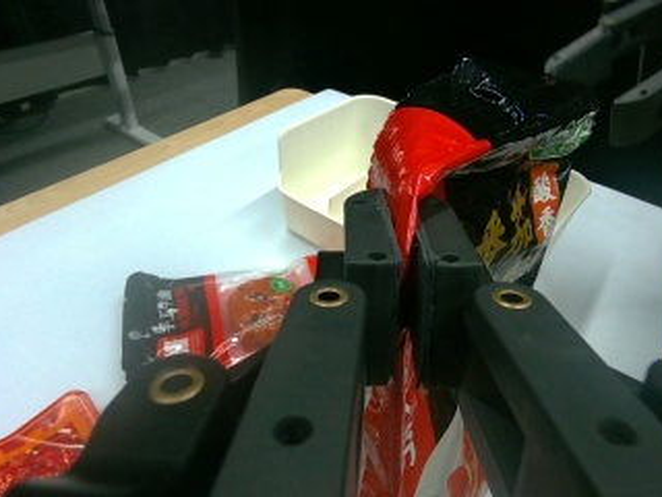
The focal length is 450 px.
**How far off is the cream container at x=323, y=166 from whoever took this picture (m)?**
Roughly 0.439m from the viewpoint.

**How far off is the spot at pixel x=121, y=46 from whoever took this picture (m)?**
Roughly 2.186m from the viewpoint.

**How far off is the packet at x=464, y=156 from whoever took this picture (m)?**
Roughly 0.105m from the viewpoint.

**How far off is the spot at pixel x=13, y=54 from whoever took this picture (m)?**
Roughly 1.515m from the viewpoint.

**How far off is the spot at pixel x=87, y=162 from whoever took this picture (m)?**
Roughly 1.745m from the viewpoint.

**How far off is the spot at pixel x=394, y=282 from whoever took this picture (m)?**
Roughly 0.083m from the viewpoint.

